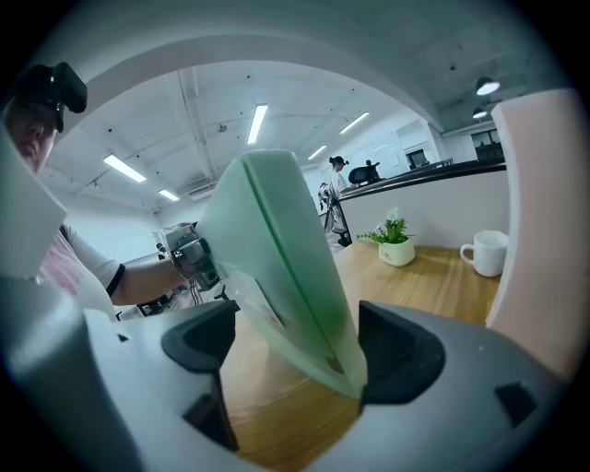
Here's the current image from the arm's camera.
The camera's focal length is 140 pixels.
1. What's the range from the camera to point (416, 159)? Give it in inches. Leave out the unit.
124.8
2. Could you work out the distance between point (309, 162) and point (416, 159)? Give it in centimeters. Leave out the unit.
392.0
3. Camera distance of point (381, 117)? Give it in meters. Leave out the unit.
3.267
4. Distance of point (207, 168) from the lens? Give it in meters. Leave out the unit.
3.924
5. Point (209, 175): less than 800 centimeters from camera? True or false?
True.
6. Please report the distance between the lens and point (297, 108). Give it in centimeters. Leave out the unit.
294.8
